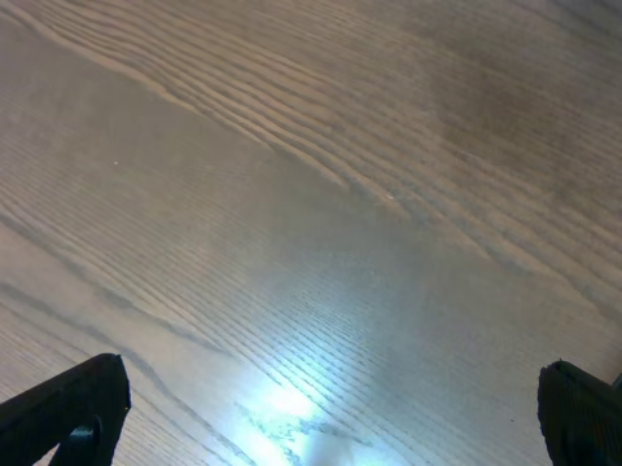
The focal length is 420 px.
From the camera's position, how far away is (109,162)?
0.425 meters

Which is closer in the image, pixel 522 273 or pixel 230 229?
pixel 522 273

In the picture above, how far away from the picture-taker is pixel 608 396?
0.234 ft

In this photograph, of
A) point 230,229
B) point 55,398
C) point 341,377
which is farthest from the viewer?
point 230,229

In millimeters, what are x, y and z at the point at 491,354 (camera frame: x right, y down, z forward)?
(145, 97, 328)

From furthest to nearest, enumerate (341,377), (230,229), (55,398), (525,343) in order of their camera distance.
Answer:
(230,229), (341,377), (525,343), (55,398)

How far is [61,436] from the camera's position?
0.077m

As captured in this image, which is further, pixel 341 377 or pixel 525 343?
pixel 341 377

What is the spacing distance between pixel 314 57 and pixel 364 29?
5.0 centimetres

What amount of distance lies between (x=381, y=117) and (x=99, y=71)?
0.949 ft

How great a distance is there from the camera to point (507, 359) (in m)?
0.325

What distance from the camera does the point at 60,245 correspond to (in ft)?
1.430

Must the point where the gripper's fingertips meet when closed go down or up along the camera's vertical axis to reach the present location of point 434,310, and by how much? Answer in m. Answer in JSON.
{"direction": "down", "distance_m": 0.030}

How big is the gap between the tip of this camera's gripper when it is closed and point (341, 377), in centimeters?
27.9

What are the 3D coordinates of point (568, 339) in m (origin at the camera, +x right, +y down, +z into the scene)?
(0.200, 0.083, 0.314)

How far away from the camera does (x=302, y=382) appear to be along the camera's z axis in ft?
1.204

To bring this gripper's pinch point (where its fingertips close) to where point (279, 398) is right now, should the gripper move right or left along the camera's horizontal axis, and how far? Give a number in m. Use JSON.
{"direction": "left", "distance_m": 0.032}

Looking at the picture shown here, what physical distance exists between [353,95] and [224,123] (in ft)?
0.399

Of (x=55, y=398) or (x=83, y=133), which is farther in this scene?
(x=83, y=133)

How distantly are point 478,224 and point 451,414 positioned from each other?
15.7cm

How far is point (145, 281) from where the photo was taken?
41.0cm

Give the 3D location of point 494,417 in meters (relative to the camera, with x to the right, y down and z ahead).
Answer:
(0.147, 0.148, 0.326)

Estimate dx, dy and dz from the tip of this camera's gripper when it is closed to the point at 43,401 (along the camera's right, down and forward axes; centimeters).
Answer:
(-5.0, -0.5, -2.2)

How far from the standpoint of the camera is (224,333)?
38.7 cm

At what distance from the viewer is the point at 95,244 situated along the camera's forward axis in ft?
1.396

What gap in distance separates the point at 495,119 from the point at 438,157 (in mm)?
54

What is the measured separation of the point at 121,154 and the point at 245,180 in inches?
5.28
